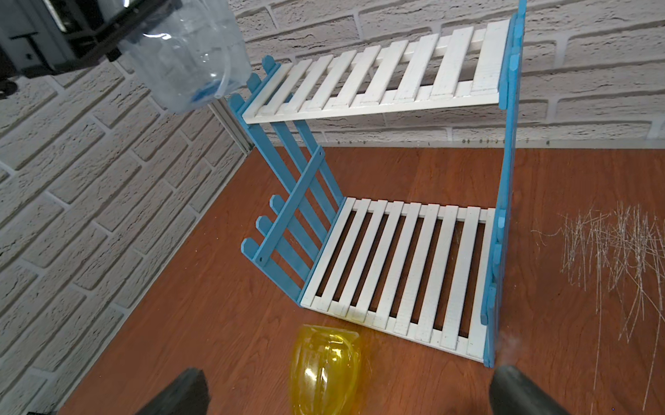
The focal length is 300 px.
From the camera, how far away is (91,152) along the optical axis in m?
0.65

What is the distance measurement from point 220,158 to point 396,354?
0.73 m

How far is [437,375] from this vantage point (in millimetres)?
365

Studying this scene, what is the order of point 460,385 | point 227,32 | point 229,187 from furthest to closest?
point 229,187
point 460,385
point 227,32

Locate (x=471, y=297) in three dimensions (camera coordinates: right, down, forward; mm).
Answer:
(192, 116, 396)

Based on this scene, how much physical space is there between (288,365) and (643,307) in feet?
1.51

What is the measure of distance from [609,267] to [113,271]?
91.0cm

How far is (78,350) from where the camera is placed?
2.156 ft

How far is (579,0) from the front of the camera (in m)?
0.38

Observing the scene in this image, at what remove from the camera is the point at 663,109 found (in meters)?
0.41

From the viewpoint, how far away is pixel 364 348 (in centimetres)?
42.1

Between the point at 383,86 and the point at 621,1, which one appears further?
the point at 621,1

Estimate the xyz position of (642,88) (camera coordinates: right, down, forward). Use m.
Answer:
(0.453, -0.162, 0.409)

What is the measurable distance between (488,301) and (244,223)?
57.2 cm

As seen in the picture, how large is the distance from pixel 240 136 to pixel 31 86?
439 millimetres

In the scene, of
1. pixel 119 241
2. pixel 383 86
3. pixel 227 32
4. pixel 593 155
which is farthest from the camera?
pixel 119 241

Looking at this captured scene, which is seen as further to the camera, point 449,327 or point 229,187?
point 229,187

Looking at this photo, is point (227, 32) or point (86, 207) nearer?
point (227, 32)

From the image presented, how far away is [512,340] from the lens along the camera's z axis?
0.35 m

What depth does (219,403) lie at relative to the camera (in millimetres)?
463

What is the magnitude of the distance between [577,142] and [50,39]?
677mm

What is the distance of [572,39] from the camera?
407 mm

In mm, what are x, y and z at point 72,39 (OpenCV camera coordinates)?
(-156, -95, 193)
